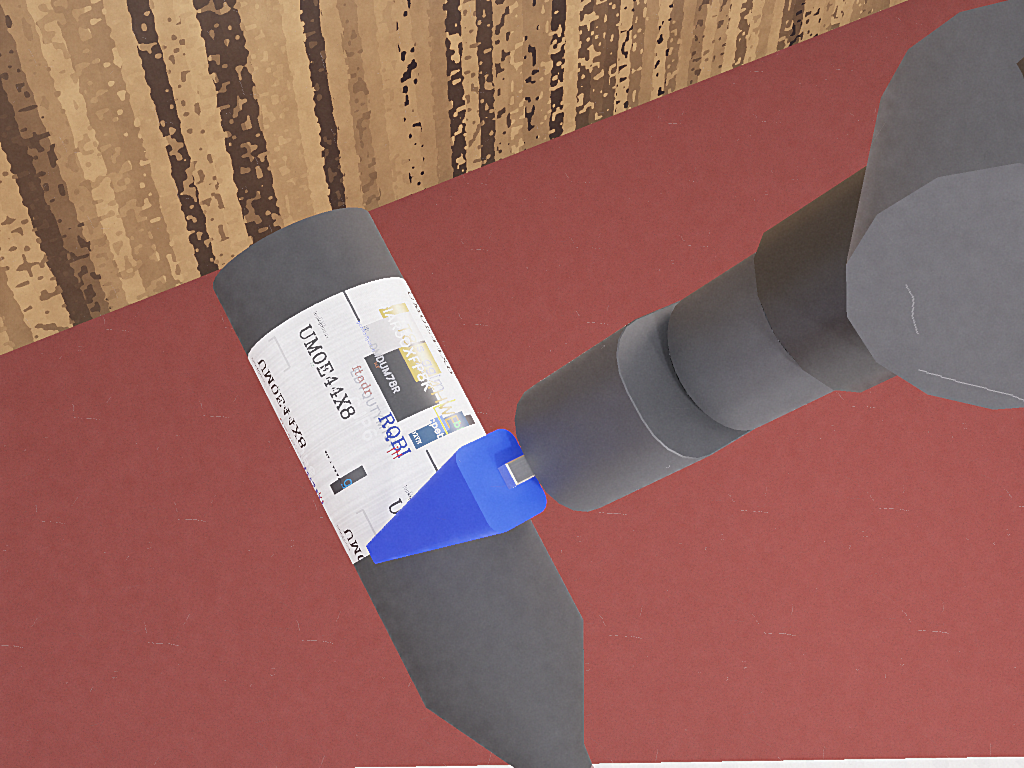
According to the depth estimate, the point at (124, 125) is 2020 mm from the camera.
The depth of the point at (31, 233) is 2045 mm.
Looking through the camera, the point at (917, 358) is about 311 mm away.
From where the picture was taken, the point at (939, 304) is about 297 mm away.
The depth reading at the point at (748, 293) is 360 mm.
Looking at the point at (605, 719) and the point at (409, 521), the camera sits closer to the point at (409, 521).
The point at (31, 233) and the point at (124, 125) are 265 mm apart.
